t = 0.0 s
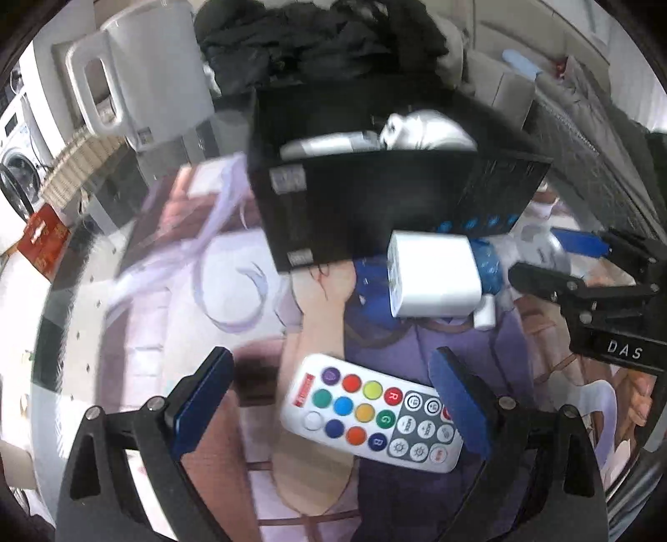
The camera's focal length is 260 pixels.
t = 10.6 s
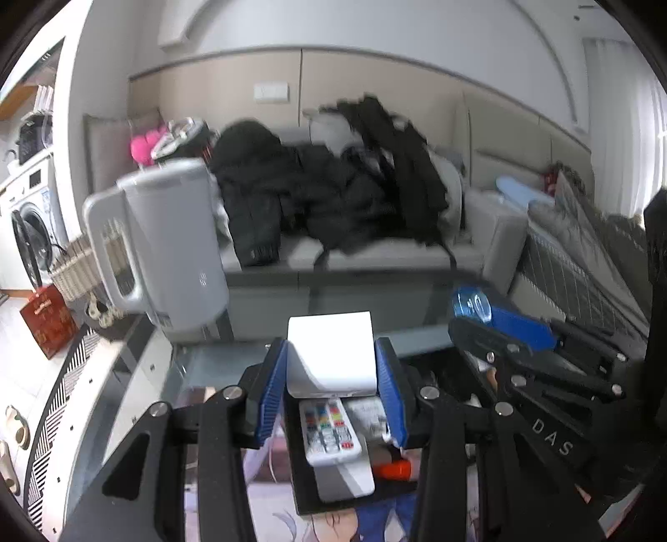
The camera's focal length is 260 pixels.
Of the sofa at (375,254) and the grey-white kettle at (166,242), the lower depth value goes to the grey-white kettle.
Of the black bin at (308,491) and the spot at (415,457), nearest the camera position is the black bin at (308,491).
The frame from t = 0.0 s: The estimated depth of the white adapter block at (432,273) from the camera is 114 mm.
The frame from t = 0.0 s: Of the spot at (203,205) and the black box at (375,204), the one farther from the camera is the spot at (203,205).
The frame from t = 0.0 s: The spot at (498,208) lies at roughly 134 mm from the camera.
